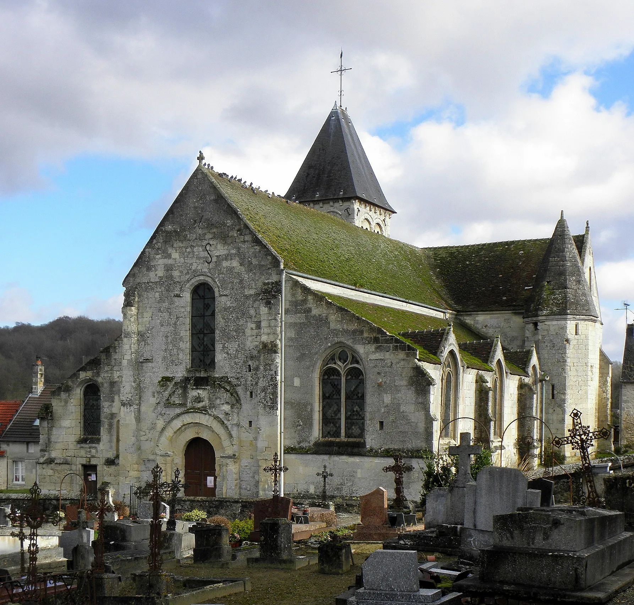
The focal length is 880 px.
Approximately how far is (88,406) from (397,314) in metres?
10.3

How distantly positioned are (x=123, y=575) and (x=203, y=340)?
12951 mm

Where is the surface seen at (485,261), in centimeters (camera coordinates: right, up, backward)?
(705, 171, -3712)

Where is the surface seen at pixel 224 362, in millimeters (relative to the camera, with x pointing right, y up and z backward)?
(-2681, -1739, -25656)

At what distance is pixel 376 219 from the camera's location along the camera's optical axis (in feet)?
141

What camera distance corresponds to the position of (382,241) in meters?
35.2

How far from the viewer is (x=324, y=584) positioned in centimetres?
1270

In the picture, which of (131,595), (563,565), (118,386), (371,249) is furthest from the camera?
(371,249)

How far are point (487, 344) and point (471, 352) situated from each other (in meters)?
0.59

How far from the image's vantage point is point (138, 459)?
86.7 feet

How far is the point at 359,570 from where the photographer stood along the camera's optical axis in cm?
1370

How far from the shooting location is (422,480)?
22.3 m

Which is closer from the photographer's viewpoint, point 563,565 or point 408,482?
point 563,565

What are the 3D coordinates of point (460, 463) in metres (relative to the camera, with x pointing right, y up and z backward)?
(2.56, -2.87, -15.79)

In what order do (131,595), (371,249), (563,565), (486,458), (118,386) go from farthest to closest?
1. (371,249)
2. (118,386)
3. (486,458)
4. (131,595)
5. (563,565)

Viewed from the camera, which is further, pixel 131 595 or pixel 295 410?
pixel 295 410

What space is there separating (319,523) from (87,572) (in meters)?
8.10

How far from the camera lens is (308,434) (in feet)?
80.2

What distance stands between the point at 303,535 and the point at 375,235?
19.0 m

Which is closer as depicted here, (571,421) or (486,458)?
(486,458)

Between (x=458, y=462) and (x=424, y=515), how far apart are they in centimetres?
242

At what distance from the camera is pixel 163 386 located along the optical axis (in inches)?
1041

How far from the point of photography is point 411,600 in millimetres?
9984
